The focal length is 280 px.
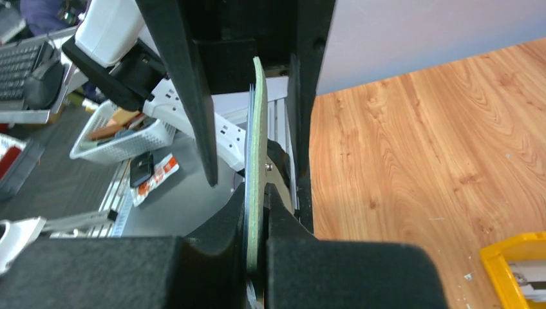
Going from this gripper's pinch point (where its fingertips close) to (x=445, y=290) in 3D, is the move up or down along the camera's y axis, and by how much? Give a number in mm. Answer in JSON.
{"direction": "down", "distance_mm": 181}

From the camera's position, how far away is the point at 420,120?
59.1cm

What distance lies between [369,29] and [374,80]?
0.14 meters

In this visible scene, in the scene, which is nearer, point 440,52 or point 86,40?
point 86,40

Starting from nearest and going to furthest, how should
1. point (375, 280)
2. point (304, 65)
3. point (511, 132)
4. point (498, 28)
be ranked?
1. point (375, 280)
2. point (304, 65)
3. point (511, 132)
4. point (498, 28)

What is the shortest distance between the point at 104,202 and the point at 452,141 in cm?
89.6

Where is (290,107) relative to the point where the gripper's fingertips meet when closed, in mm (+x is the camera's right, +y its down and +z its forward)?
(19, -50, 36)

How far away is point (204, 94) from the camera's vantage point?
0.554 ft

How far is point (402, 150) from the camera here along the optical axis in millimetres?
562

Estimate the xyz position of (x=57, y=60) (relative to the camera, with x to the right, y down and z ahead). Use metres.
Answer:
(-0.383, -0.167, 0.493)

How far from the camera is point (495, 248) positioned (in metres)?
0.37

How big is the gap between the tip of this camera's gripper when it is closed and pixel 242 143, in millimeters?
336

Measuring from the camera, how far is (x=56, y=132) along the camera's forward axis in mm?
3392

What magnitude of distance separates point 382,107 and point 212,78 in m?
0.55

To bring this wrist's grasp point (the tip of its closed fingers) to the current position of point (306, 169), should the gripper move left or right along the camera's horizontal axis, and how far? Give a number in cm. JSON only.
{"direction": "right", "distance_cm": 2.9}

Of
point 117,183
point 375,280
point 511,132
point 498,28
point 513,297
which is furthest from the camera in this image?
point 117,183

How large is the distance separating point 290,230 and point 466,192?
1.673ft

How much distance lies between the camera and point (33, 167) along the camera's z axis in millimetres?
3019

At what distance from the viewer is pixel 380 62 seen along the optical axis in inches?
27.61

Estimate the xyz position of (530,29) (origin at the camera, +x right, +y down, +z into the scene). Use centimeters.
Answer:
(59.1, -28.0, 62.5)

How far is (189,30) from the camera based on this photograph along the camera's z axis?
15.4 centimetres

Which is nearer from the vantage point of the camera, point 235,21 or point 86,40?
point 235,21

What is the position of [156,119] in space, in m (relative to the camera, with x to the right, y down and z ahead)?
(-0.354, -0.104, 0.854)

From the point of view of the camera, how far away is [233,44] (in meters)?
0.18

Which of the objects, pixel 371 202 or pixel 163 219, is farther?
pixel 163 219

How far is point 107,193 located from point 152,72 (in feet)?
1.82

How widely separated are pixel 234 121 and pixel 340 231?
449 millimetres
